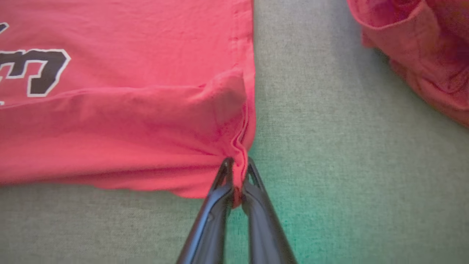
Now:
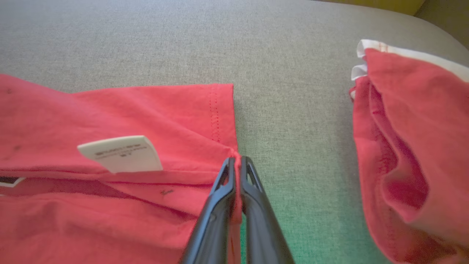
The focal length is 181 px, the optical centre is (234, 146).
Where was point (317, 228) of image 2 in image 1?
[313, 61]
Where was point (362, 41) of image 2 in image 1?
out of view
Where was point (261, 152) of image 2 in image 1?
[264, 13]
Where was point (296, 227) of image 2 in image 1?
[294, 59]
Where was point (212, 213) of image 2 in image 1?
on the gripper
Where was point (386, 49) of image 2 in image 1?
out of view
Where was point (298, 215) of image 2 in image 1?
[296, 52]
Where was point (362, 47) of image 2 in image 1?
out of view
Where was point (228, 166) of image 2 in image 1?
on the gripper
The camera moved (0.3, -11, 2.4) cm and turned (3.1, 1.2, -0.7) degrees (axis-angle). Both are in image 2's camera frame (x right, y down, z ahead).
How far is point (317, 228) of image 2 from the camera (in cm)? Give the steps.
Same point in image 1: (313, 61)
Lens distortion: small
Without the rotation = (313, 61) rotated by (-3.1, -1.2, 0.7) degrees = (308, 74)
Parallax in y = 74 - 228 = -154 px
Pixels from centre = 74 - 146 = -72 px
Depth = (focal length * move down - pixels from centre * move ahead) / parallax = (181 * (-11) - (-72) * 2.4) / (-154) = (-1991 - (-172.8)) / (-154) = -1818.2 / (-154) = 11.8 cm
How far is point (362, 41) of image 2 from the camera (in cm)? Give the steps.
Same point in image 1: out of view, so can't triangulate
Depth by eye ≈ 13.3 cm
